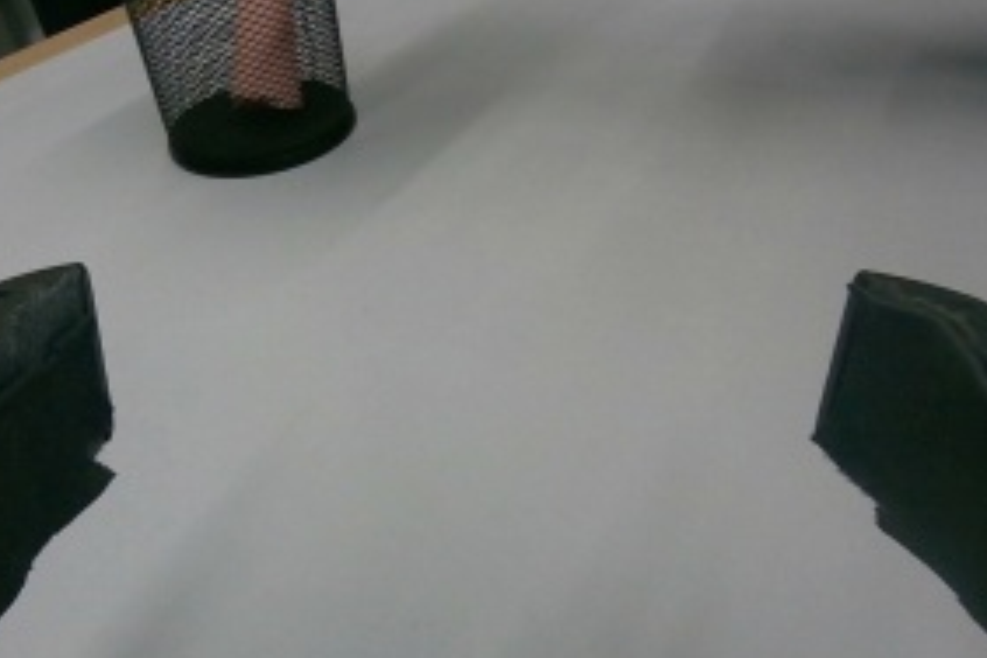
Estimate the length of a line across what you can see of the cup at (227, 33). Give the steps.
Physical size: about 7.7 cm
Edges: (140, 47), (338, 17)
Size in pixels = sqrt((338 - 140)^2 + (47 - 17)^2) = 200 px
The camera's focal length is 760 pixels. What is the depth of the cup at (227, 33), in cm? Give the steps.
Depth = focal length * physical size / size in pixels = 760 * 7.7 / 200 = 29.3 cm
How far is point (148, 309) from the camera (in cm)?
24.9
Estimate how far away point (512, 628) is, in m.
0.152
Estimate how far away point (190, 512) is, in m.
0.183
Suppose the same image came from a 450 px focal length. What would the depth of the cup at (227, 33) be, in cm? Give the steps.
Depth = focal length * physical size / size in pixels = 450 * 7.7 / 200 = 17.3 cm
